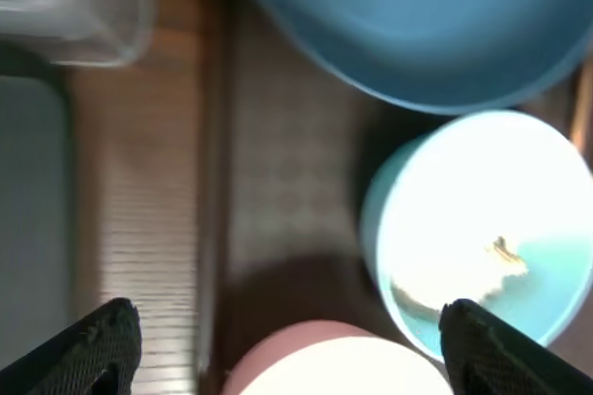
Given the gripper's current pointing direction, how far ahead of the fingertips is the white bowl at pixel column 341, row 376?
58mm
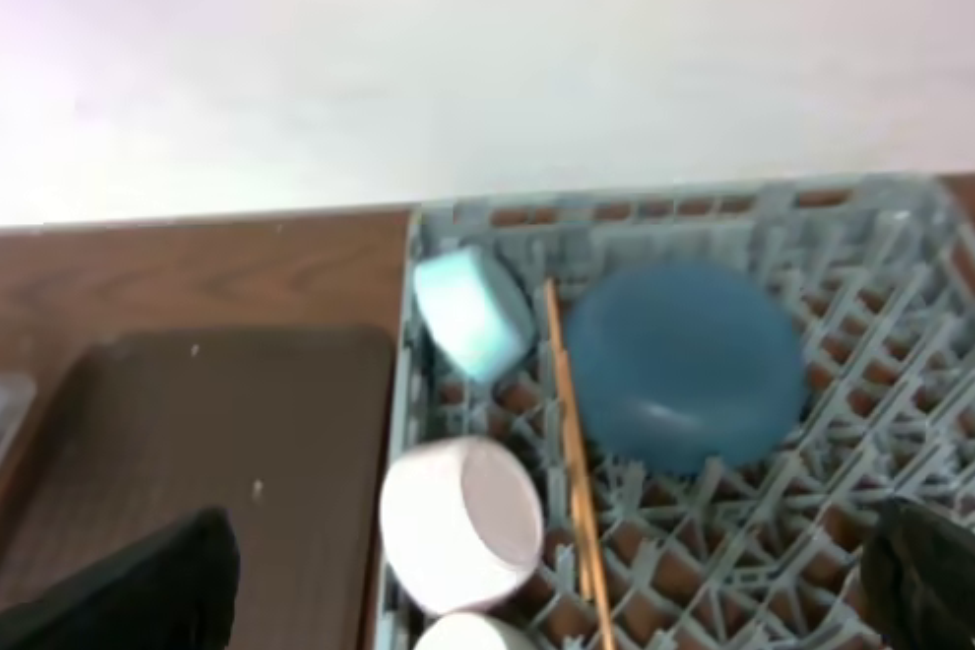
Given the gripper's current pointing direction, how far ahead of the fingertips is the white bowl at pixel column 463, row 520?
227mm
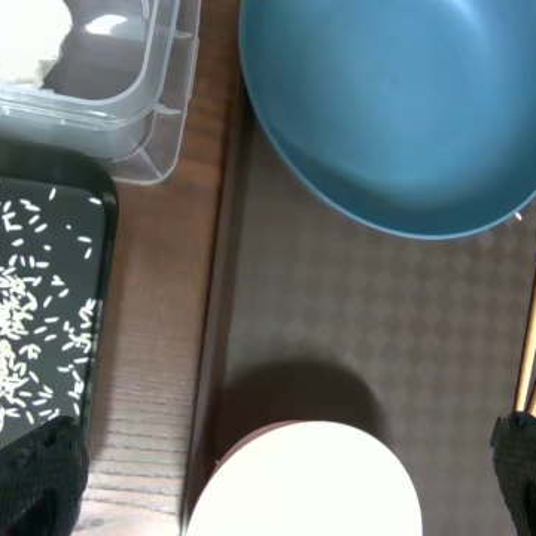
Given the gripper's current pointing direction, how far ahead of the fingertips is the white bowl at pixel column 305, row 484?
95mm
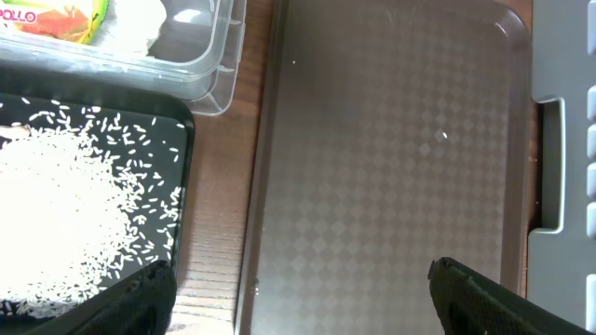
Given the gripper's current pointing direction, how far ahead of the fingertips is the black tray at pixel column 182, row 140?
174mm
